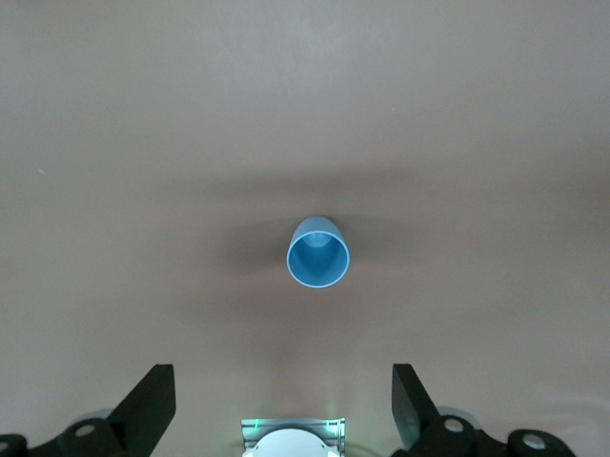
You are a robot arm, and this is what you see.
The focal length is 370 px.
[INFO] the blue cup from gripper fingertips (inches): 15.6
